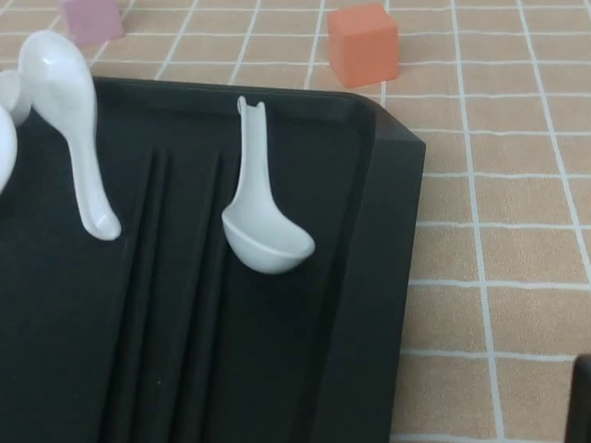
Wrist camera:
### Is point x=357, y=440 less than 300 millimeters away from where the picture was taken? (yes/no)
yes

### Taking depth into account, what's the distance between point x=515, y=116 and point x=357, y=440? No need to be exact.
241 millimeters

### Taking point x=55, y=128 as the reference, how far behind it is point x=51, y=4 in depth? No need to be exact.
128 millimeters

